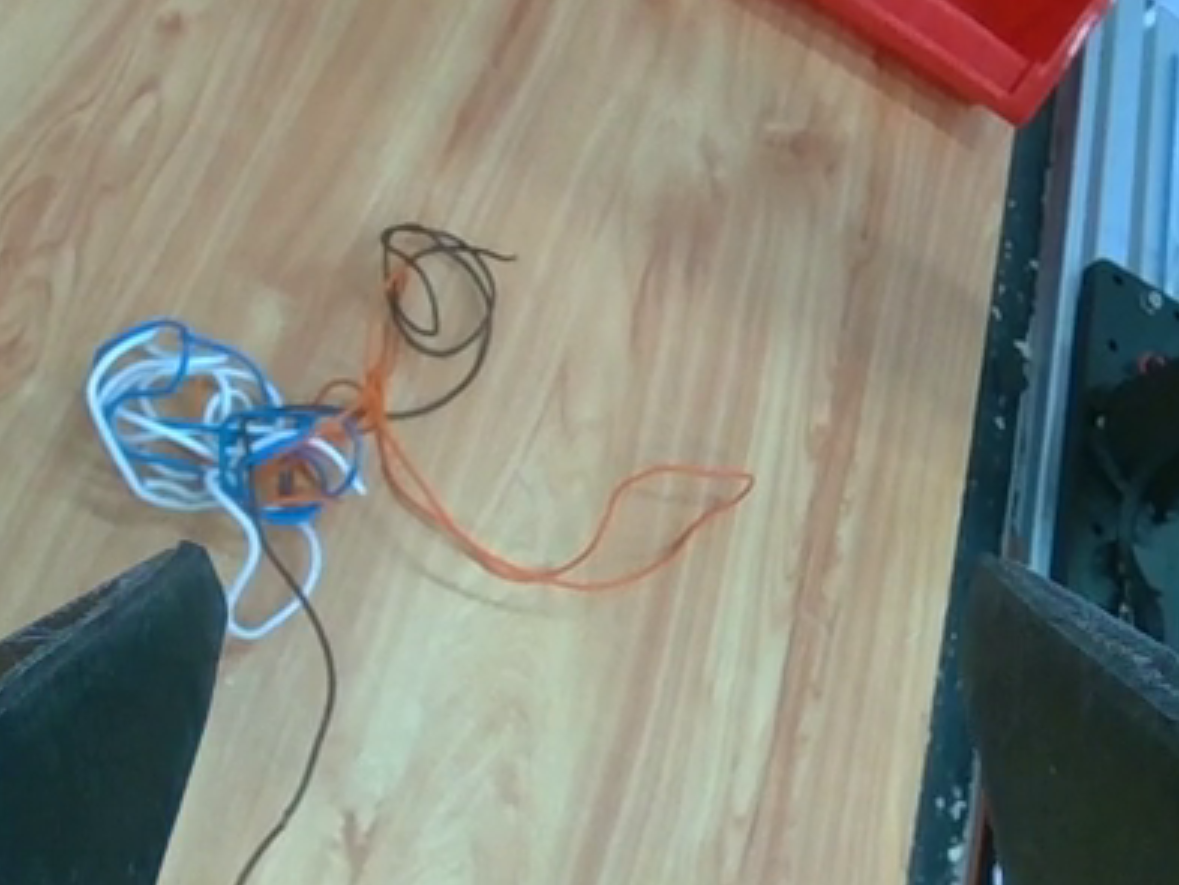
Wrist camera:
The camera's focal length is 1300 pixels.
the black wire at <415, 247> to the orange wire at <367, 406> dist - 6.8cm
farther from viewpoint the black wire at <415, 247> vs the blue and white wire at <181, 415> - the black wire
